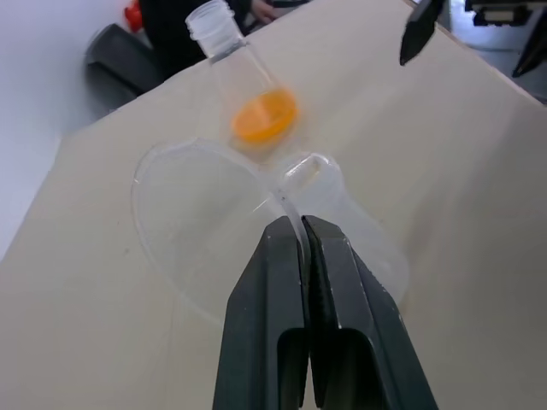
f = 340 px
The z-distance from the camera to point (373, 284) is 0.067 m.
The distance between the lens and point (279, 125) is 0.417 m.
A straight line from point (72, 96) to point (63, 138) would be 0.130 m long.
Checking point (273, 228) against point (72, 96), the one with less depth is point (273, 228).
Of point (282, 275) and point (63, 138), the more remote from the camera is point (63, 138).
